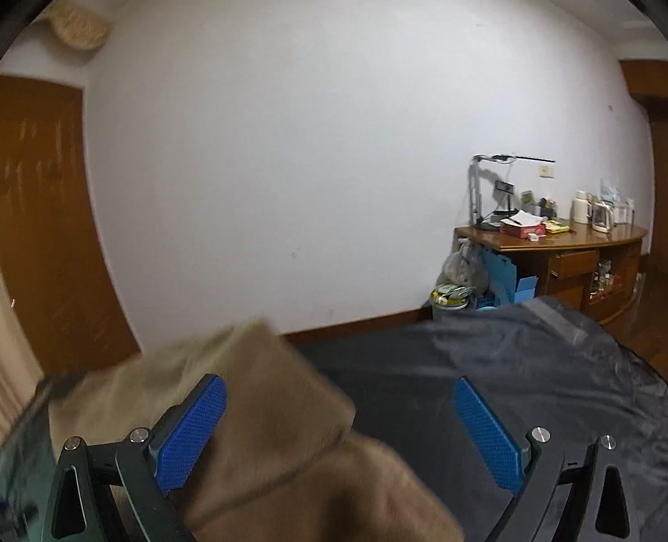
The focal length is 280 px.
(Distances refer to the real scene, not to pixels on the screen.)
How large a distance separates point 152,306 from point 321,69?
65.68 inches

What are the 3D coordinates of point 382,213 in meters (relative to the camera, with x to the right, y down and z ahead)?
(0.257, -0.309, 1.454)

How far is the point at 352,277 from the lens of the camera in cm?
154.3

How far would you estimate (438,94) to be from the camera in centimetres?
127.0

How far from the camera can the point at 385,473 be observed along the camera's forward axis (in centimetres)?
16.7

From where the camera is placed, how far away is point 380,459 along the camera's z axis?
0.588 feet

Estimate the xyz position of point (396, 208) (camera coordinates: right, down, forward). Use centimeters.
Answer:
(33.2, -34.0, 145.4)

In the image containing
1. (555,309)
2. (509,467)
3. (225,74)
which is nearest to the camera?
(509,467)

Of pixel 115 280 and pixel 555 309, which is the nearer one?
pixel 555 309

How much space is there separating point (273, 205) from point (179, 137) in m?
0.67

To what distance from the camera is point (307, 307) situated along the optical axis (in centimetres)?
156.7

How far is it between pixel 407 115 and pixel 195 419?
157.9 cm

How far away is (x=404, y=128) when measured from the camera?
132.2 centimetres

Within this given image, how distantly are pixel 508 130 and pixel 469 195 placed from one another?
56.5 cm

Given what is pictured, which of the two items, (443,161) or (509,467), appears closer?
(509,467)

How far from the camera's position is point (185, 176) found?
4.175ft

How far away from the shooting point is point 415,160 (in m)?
1.38

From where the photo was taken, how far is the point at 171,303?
146.4 cm

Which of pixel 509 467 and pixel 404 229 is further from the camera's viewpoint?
pixel 404 229

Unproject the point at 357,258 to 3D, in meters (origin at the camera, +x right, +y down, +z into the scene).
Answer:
(0.127, -0.069, 1.514)

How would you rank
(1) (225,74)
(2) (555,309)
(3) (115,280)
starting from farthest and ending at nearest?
(3) (115,280), (1) (225,74), (2) (555,309)

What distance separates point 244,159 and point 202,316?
920 mm

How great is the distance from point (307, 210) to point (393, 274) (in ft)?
1.95
